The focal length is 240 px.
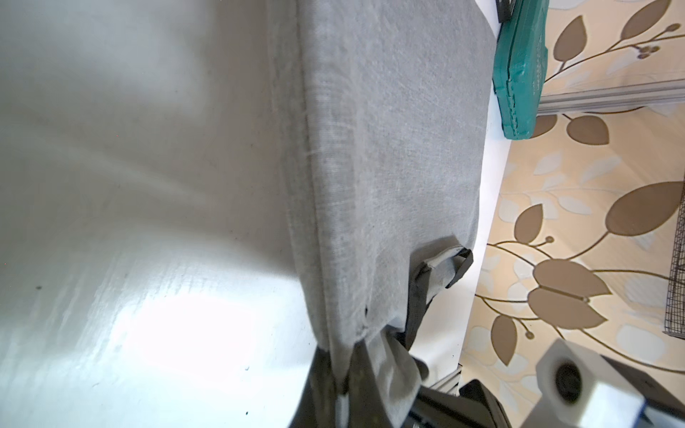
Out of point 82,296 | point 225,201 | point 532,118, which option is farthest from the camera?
point 532,118

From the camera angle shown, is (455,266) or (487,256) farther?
(487,256)

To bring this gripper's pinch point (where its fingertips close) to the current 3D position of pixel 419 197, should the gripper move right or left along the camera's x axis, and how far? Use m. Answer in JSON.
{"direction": "right", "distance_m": 0.058}

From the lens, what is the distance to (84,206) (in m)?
0.091

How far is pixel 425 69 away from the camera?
154 millimetres

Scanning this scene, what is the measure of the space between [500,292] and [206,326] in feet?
2.398

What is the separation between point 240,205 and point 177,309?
0.188ft

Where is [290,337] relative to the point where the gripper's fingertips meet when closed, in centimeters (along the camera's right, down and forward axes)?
(-3.8, 3.6, 8.3)

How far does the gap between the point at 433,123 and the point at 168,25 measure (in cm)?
16.3

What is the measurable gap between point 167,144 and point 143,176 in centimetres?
1.6

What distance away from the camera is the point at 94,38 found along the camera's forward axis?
0.086 meters

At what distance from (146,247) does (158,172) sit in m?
0.032

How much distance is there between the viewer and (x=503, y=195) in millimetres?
697

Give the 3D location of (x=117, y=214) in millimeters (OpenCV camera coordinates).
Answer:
(-93, 1, 99)

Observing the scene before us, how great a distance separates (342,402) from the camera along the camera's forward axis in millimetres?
70

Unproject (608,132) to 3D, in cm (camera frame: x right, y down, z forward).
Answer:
(66.7, -18.8, 59.7)

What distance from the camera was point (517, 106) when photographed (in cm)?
47.8

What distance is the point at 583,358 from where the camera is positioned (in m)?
0.140

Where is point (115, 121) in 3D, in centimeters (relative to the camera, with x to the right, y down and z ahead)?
(-8.9, -3.4, 9.3)

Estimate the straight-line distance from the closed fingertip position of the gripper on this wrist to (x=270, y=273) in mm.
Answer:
79

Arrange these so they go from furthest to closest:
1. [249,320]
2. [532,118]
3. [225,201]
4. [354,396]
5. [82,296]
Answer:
[532,118]
[249,320]
[225,201]
[82,296]
[354,396]

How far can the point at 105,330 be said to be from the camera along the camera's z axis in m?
0.102

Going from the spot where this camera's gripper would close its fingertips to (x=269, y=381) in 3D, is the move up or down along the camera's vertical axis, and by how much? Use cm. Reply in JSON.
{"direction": "down", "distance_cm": 6.2}

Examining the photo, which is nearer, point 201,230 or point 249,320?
point 201,230

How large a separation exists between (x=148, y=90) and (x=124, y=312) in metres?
0.091

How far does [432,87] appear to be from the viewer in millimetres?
168
